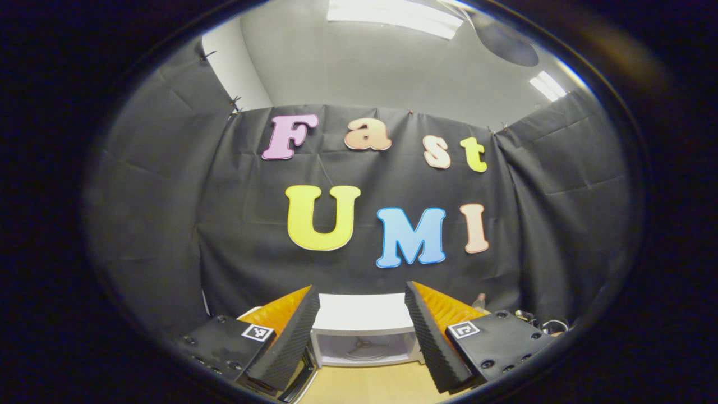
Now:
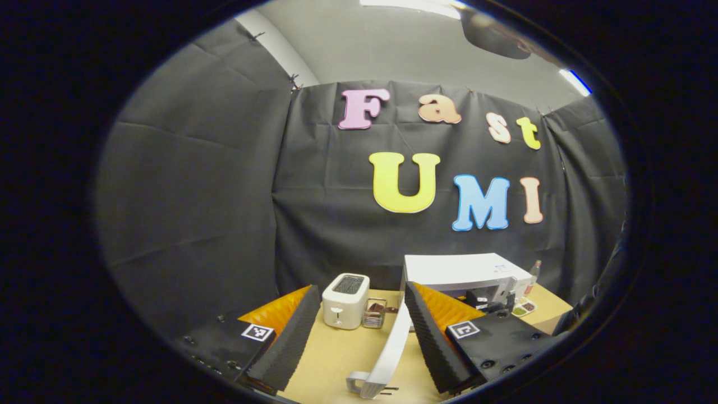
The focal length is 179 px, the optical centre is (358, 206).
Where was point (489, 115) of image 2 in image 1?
[427, 139]
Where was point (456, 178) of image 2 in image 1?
[380, 212]
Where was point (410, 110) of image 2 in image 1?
[337, 137]
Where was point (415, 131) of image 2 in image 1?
[338, 161]
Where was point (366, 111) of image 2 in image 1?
[290, 139]
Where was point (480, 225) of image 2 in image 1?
[410, 261]
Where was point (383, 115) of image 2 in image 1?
[308, 143]
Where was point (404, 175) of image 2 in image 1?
[320, 211]
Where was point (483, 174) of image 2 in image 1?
[413, 206]
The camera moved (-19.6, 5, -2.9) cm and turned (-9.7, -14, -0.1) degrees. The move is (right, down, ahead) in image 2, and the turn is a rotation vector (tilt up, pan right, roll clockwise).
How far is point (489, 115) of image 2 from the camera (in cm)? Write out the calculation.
In image 1: (427, 139)
Lens distortion: too large to triangulate
Estimated depth ≈ 74.4 cm
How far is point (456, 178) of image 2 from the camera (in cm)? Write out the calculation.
In image 1: (380, 212)
Lens distortion: too large to triangulate
Estimated depth ≈ 79.4 cm
